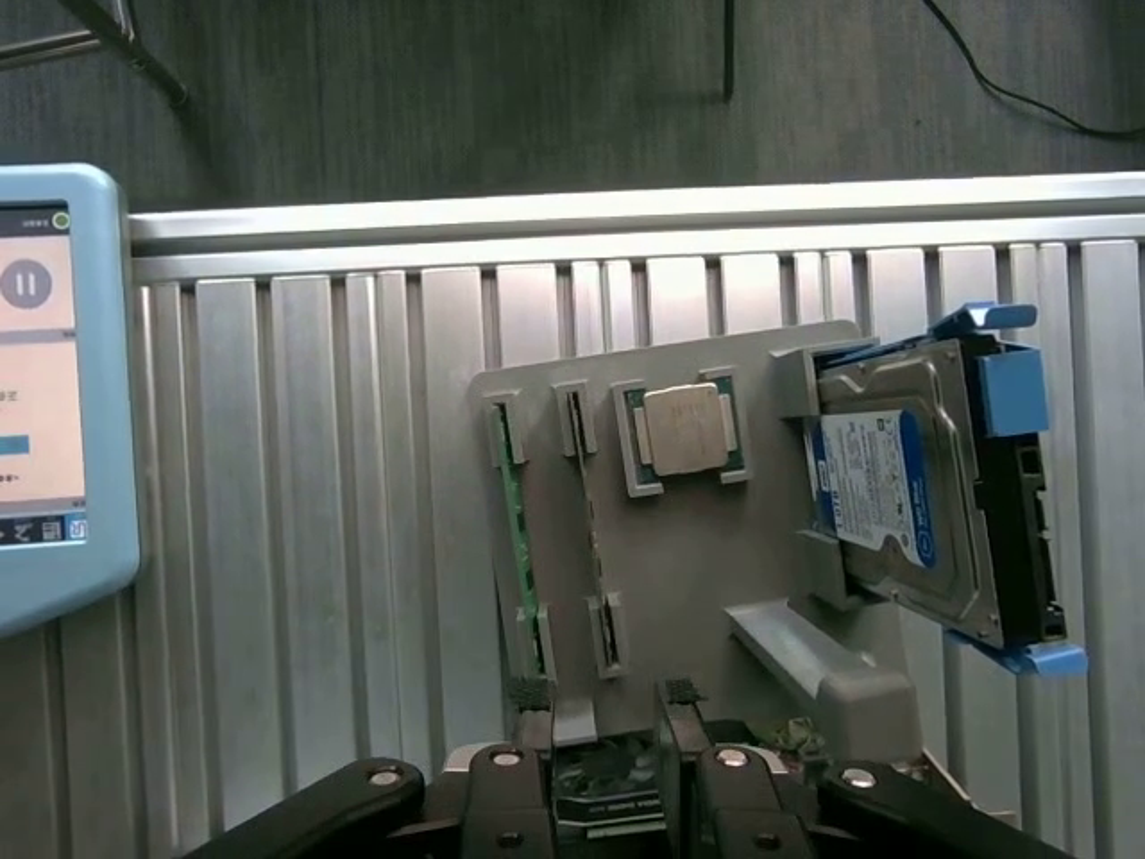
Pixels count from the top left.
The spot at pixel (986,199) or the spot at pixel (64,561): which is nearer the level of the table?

spot at pixel (986,199)

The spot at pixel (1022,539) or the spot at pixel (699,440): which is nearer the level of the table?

spot at pixel (699,440)

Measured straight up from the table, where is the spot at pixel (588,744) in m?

0.035

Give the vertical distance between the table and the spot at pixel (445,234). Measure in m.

0.000

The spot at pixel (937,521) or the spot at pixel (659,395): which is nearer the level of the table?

spot at pixel (659,395)

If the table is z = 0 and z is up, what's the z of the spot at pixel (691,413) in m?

0.020

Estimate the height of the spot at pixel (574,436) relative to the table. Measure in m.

0.024

